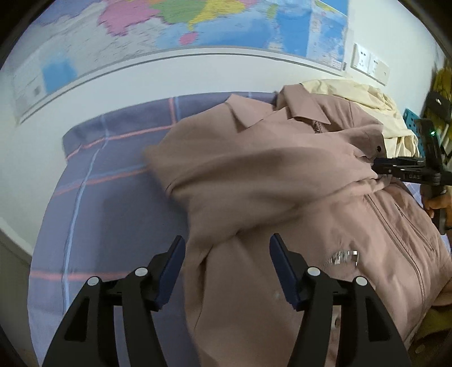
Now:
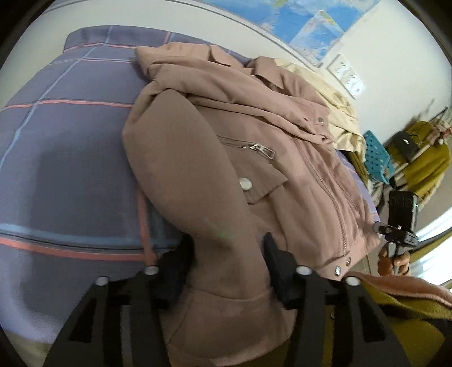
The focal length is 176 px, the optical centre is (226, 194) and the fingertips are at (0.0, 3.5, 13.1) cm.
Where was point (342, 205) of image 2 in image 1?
[423, 265]
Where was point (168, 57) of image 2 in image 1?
[191, 171]
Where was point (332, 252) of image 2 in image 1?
[410, 326]
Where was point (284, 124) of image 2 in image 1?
[356, 192]
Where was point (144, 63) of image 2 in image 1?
[163, 185]
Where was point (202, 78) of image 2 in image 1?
[253, 200]
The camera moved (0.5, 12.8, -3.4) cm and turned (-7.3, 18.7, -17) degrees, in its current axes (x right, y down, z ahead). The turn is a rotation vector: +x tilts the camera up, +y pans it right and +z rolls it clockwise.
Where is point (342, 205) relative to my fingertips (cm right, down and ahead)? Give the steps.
In image 1: (423, 265)
Lens distortion: too large to triangulate
Depth by eye ≈ 23.0 cm
Right of the camera ≈ 18.0 cm
Down from the camera ≈ 1.7 cm
Offset = (right, down, depth) − fingertips = (18.0, 1.7, 23.0) − (0.0, 3.5, 13.1) = (18.0, -1.8, 9.9) cm
Between the fingers? no
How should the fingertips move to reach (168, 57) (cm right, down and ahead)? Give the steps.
In image 1: (191, 171)
Lens distortion: too large to triangulate
Depth by eye ≈ 17.5 cm
Right of the camera ≈ -7.8 cm
Down from the camera ≈ -18.6 cm
Offset = (right, down, depth) − fingertips = (-7.8, -18.6, 17.5) − (0.0, 3.5, 13.1) = (-7.8, -22.1, 4.4) cm
Between the fingers? no
